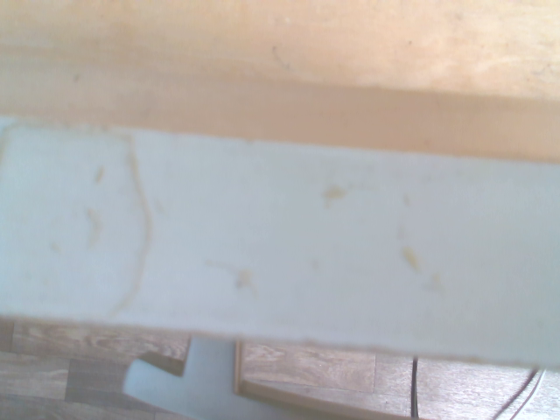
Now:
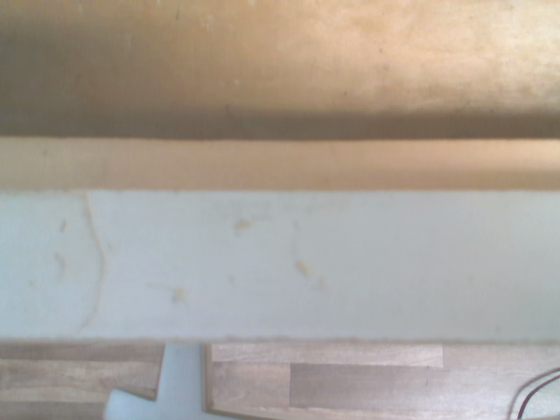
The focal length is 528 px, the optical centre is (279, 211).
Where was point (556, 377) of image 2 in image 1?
out of view
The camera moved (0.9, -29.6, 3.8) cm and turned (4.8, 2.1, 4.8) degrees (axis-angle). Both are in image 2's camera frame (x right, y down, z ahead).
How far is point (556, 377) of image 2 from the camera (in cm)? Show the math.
In image 1: out of view, so can't triangulate
Depth ≈ 87.3 cm
